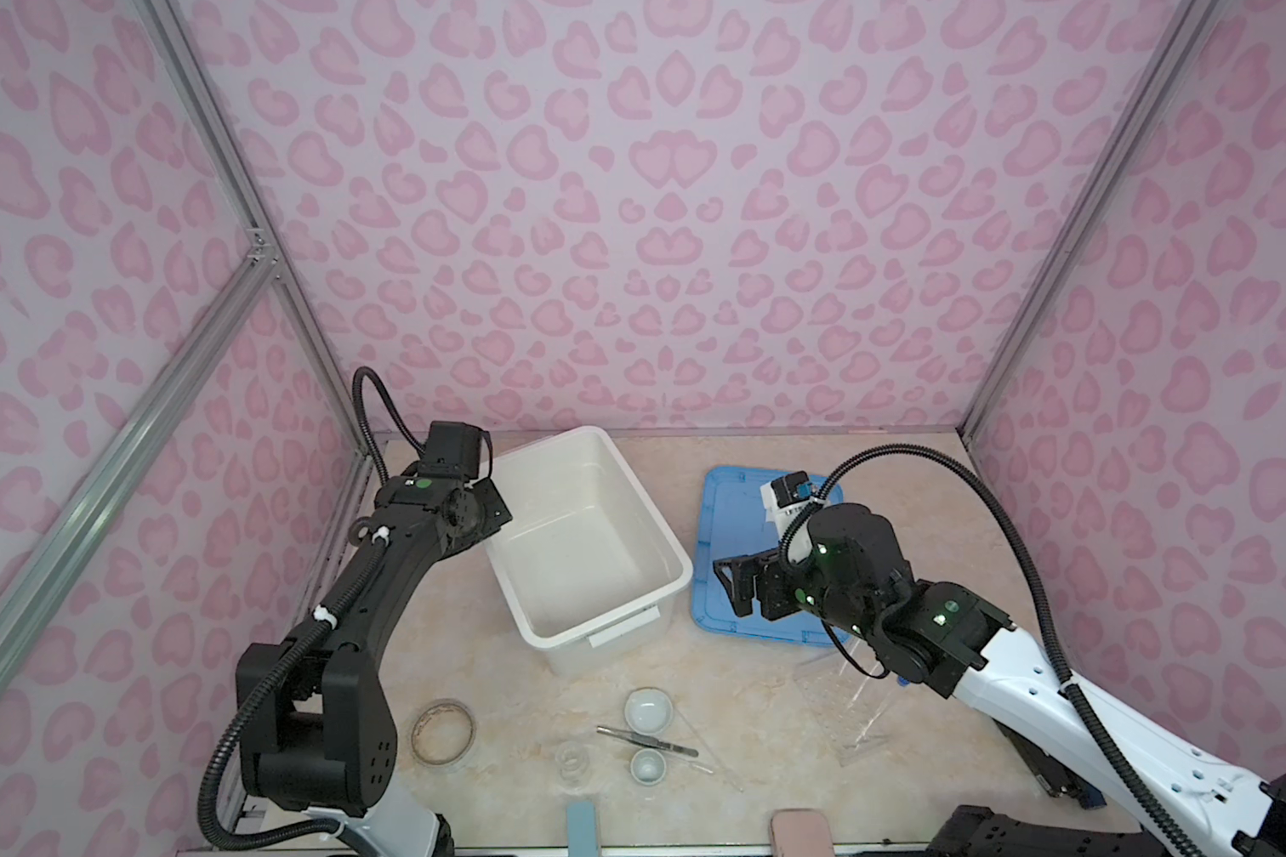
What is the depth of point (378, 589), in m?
0.52
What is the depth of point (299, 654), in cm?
44.3
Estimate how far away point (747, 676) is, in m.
0.92
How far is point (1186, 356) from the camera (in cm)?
79.3
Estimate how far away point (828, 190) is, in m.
0.92
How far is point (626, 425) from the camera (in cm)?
125.8
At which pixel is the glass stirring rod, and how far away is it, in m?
(689, 723), 0.880 m
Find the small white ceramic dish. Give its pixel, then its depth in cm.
(648, 766), 83.2 cm
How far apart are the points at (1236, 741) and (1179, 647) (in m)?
0.12
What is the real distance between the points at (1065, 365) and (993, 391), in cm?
16.8
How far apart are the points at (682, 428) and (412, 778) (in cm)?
76.6
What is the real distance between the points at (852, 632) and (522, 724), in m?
0.50
